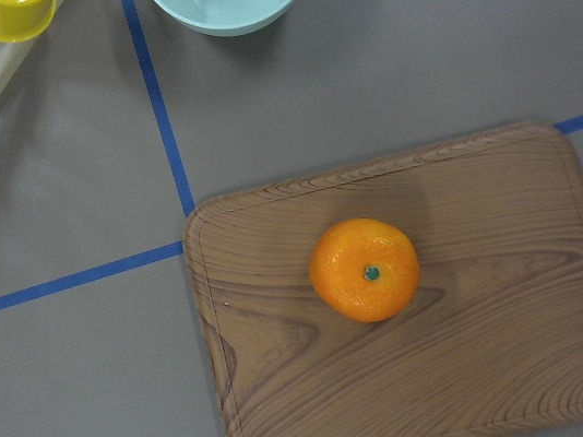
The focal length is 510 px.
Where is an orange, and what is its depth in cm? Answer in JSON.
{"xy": [363, 266], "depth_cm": 32.9}
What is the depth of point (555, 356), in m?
0.356
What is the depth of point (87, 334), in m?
0.397
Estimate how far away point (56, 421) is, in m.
0.393
